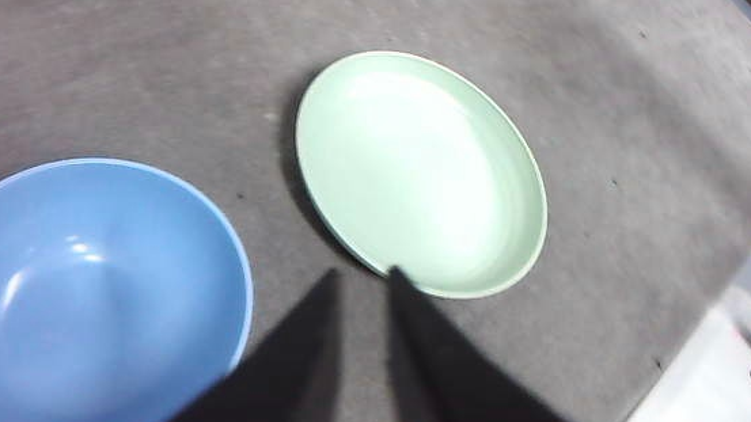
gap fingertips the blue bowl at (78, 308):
0.246 m
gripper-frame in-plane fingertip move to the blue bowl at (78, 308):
Left 0.146 m / down 0.120 m
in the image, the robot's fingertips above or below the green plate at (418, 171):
Below
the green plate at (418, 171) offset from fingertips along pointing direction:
0.320 m
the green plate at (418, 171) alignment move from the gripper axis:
Right 0.039 m / down 0.115 m
